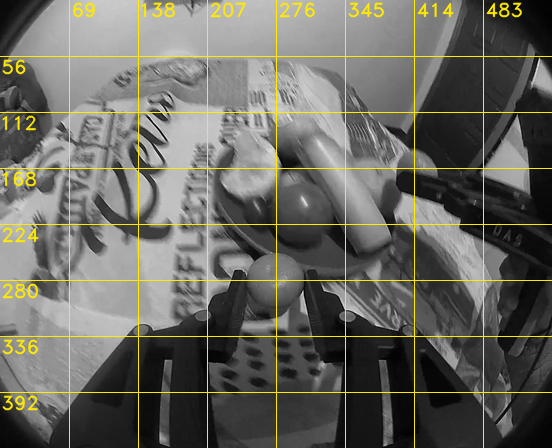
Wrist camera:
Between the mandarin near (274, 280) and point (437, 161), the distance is 218.3cm.
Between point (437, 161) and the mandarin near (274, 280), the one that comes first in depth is the mandarin near (274, 280).
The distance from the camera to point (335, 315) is 8.0cm.
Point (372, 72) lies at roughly 121.2cm from the camera.
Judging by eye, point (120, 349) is 5.0cm from the camera.
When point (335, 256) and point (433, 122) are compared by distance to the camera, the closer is point (335, 256).
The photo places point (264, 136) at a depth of 23.0cm.
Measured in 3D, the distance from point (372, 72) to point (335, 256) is 172.4cm.
